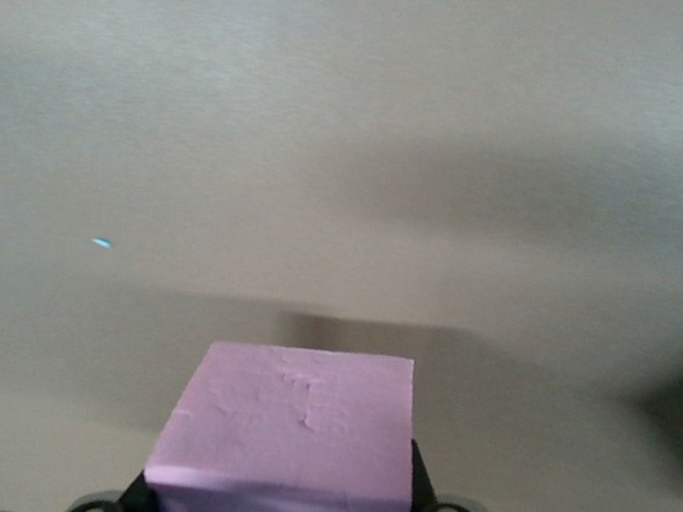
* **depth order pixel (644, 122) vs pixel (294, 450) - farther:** pixel (644, 122)
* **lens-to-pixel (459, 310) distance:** 21.0 centimetres
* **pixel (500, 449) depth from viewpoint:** 22.3 centimetres
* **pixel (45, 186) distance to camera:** 21.3 centimetres
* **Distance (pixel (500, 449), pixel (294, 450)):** 12.9 centimetres
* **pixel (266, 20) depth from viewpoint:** 19.0 centimetres
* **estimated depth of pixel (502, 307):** 20.8 centimetres
